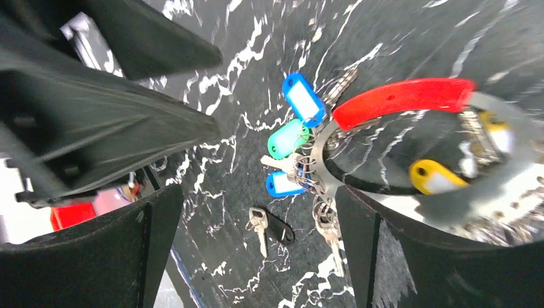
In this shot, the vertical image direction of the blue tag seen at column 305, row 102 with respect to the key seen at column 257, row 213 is up.
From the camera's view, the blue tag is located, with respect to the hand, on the right.
